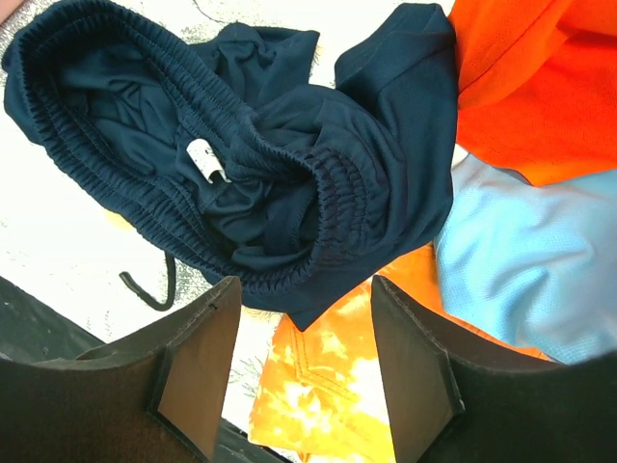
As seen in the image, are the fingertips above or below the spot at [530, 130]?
below
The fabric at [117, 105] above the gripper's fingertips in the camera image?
yep
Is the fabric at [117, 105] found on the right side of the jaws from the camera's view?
nope
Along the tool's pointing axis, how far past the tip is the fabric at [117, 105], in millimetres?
183 millimetres
